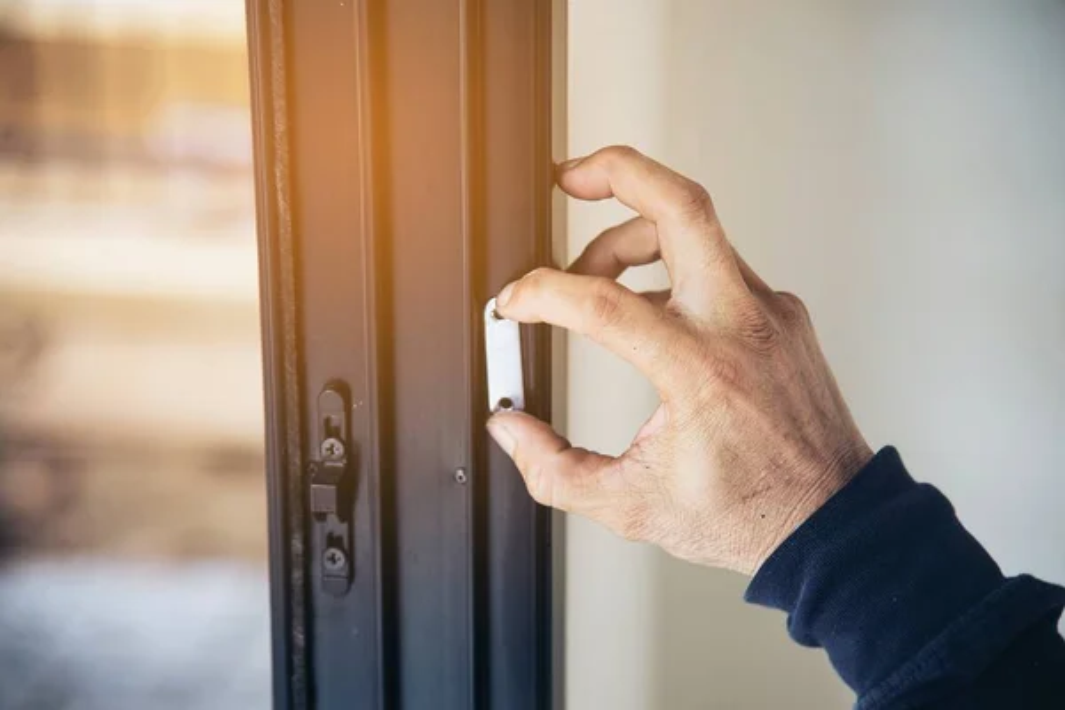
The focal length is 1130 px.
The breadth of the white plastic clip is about 13 mm.
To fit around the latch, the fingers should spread 17 mm.
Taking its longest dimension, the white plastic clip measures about 41 mm.
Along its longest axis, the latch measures 80 mm.
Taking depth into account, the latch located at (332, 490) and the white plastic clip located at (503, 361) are 81 mm apart.
